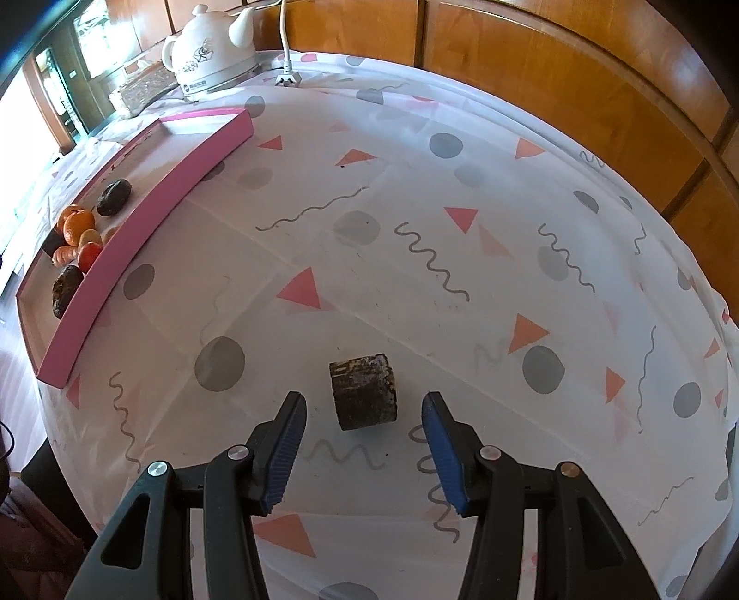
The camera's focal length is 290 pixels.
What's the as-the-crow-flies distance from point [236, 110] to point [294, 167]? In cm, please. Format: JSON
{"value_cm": 10.8}
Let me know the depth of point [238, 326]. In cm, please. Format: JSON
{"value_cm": 15.0}
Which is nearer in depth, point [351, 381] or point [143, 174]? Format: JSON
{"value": "point [351, 381]"}
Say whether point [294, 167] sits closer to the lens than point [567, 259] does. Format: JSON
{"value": false}
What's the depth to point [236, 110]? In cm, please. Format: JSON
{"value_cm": 20.3}
